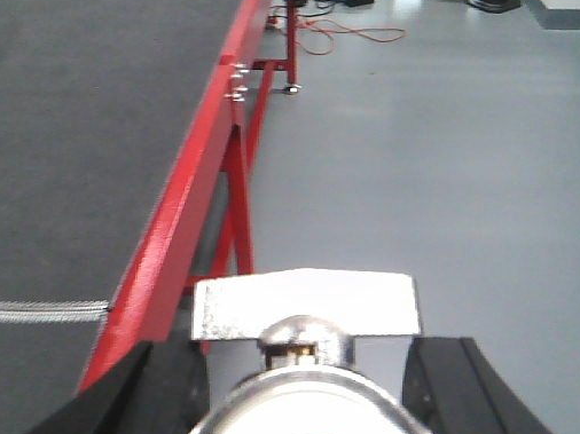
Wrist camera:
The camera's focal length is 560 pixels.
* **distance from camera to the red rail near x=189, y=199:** 0.727 meters
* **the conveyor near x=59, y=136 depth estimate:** 0.786 meters
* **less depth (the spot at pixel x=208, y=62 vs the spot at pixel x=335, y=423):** the spot at pixel x=335, y=423
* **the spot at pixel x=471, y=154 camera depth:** 2.484 meters
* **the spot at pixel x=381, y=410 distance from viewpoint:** 0.095 meters
